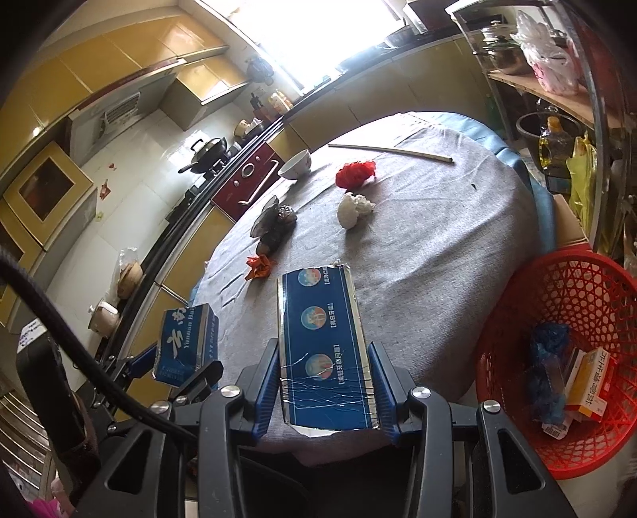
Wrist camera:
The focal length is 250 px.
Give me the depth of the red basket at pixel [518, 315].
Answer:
Approx. 213 millimetres.
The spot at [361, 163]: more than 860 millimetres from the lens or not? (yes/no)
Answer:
No.
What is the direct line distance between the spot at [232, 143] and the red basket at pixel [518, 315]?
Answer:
Approx. 2194 millimetres.
